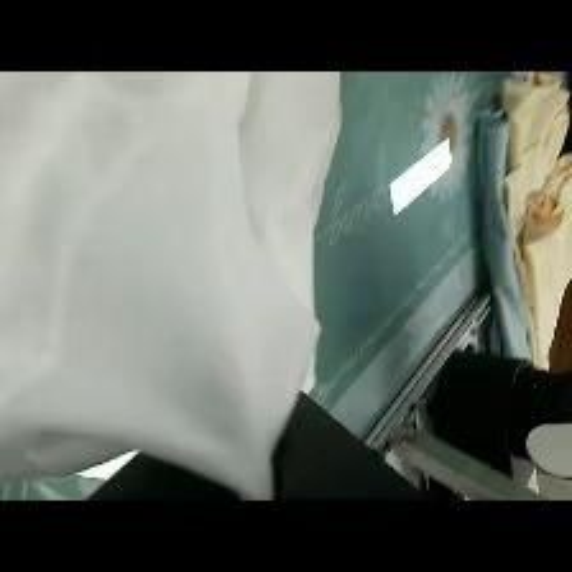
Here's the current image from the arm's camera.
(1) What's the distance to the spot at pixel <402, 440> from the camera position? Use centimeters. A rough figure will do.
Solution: 54
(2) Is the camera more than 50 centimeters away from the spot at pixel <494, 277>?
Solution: yes
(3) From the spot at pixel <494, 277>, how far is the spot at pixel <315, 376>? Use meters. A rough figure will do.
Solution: 0.33
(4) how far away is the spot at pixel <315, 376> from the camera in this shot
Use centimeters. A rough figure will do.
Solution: 47
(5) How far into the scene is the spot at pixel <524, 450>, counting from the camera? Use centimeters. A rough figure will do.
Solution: 55
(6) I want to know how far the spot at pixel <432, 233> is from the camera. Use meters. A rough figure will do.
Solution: 0.60
